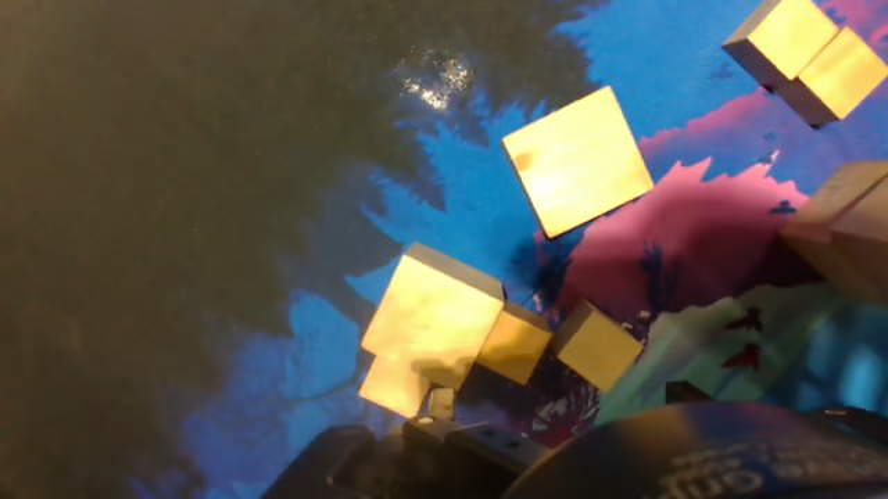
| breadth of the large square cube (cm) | 5.2 |
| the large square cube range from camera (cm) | 27.1 |
